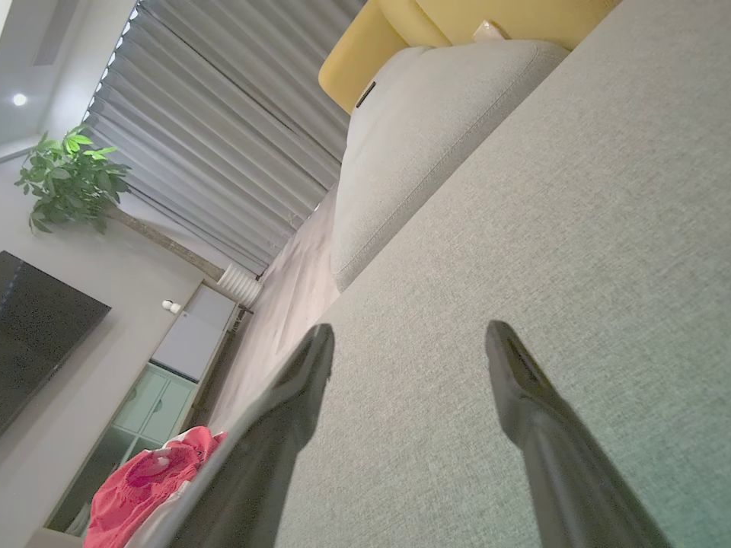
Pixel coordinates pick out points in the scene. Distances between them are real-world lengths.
how far the point at (505,301) from the point at (225,144) -> 4.04 m
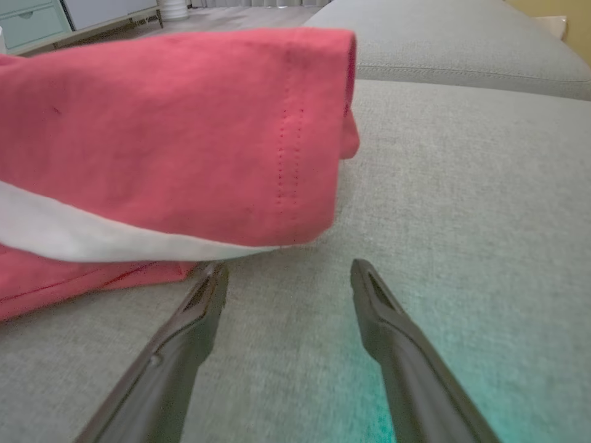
how far the point at (494,171) from the point at (8,219) -> 0.23 m
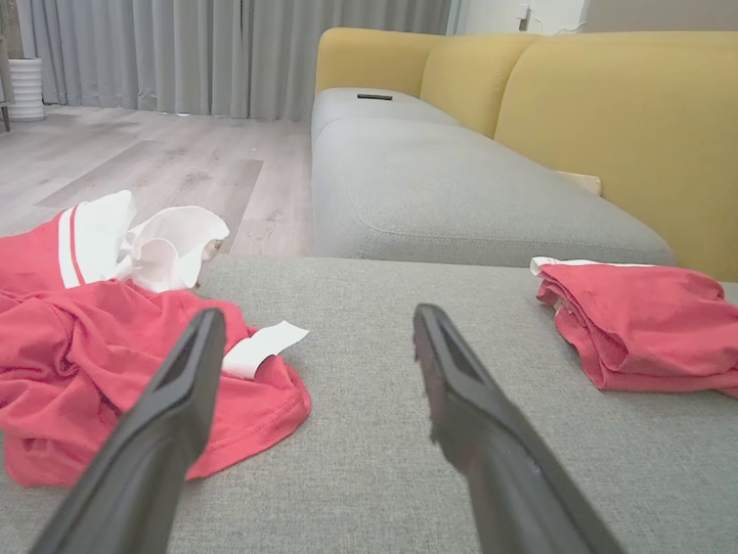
how far the point at (183,66) from the point at (116,126) -> 0.89 m
